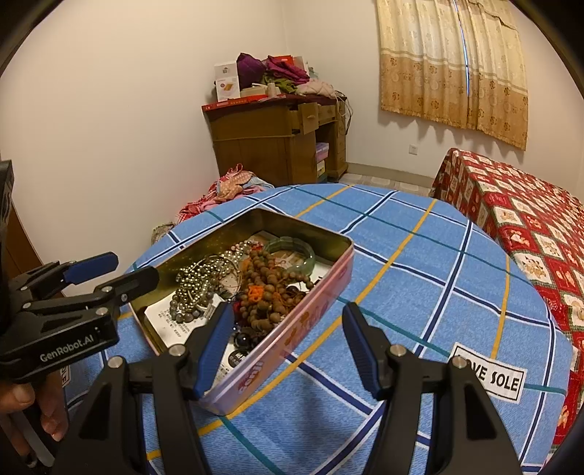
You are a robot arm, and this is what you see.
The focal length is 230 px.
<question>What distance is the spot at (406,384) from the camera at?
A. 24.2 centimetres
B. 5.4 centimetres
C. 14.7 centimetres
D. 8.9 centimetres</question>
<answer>B</answer>
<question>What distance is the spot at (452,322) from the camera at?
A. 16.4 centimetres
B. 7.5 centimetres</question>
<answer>A</answer>
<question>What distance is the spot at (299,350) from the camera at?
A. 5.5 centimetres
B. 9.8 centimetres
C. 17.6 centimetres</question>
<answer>C</answer>
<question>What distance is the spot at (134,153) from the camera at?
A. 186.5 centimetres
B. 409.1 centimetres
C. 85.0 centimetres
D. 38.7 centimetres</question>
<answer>C</answer>
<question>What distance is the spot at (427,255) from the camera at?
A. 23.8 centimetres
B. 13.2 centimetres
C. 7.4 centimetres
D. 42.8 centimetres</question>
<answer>A</answer>
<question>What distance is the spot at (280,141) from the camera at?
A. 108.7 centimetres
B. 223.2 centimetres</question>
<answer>A</answer>
